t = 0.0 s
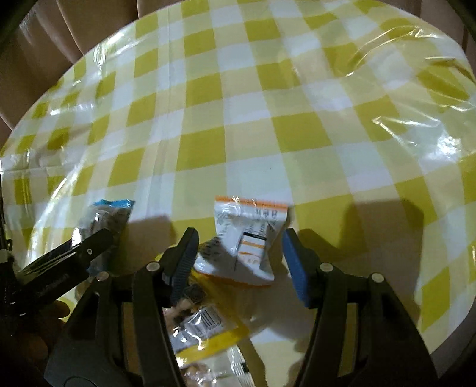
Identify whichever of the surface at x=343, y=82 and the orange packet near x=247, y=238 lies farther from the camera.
the surface at x=343, y=82

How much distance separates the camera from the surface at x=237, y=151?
18.7 centimetres

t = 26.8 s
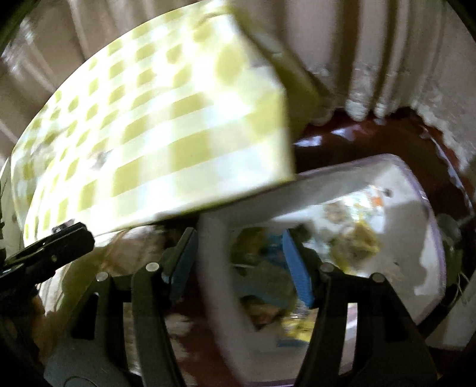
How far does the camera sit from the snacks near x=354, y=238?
25.5 centimetres

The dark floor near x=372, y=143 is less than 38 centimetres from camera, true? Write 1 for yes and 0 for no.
0

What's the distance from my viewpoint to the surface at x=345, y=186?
25.1 centimetres

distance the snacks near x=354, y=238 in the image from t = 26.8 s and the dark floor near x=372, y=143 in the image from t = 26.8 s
96.9 centimetres

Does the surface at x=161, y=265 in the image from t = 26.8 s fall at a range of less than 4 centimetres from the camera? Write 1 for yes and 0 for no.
0

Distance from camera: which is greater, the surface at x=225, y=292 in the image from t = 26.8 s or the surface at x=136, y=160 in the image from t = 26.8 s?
the surface at x=136, y=160 in the image from t = 26.8 s

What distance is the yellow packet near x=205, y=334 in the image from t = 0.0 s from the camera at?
9.0 centimetres

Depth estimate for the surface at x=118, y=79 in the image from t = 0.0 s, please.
26.9 centimetres

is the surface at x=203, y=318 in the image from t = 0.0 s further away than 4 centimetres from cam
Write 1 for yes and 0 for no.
1

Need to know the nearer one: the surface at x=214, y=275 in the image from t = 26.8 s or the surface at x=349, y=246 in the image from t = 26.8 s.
the surface at x=214, y=275 in the image from t = 26.8 s

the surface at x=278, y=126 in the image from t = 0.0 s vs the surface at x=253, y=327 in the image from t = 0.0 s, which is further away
the surface at x=278, y=126 in the image from t = 0.0 s

